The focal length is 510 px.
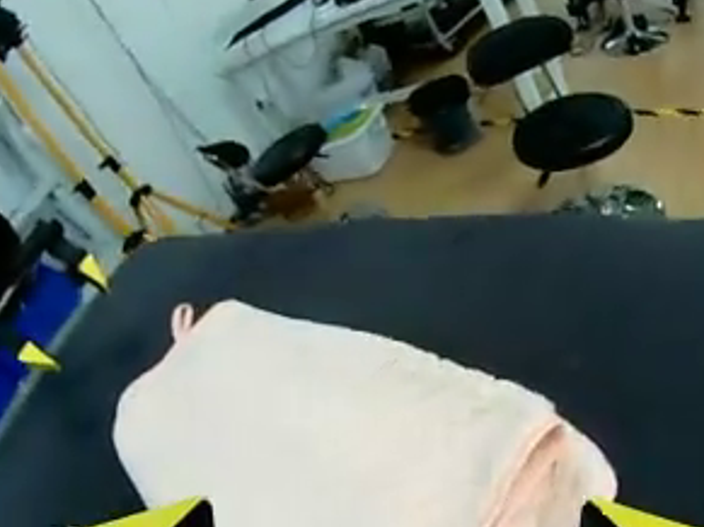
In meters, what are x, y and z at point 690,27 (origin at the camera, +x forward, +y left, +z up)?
(1.850, -1.547, 1.200)

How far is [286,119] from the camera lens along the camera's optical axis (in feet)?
9.088

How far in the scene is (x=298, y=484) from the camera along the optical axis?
0.270m

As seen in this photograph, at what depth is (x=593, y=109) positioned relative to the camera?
111.9 centimetres

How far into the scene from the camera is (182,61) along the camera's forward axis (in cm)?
244.9

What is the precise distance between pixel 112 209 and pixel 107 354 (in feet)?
5.887

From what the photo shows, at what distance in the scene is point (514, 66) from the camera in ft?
3.940

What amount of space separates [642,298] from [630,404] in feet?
0.231

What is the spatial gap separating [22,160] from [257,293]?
2.140 meters

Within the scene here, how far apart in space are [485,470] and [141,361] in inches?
19.09

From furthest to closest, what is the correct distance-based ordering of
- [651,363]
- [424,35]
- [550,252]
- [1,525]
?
[424,35] → [1,525] → [550,252] → [651,363]

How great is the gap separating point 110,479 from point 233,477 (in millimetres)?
225

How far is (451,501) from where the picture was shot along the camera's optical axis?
207 millimetres

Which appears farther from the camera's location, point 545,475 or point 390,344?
point 390,344

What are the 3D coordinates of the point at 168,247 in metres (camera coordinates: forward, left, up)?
(0.823, 0.310, 0.033)

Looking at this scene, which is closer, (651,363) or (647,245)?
(651,363)

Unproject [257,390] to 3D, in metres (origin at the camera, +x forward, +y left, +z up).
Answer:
(0.354, 0.069, -0.089)

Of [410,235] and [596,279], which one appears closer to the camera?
[596,279]

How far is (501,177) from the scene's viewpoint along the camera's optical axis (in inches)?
68.20

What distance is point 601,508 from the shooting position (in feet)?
0.266

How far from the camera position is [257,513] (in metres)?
0.272

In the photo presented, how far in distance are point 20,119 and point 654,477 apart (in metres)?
2.547

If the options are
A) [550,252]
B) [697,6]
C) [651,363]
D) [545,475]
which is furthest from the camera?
[697,6]
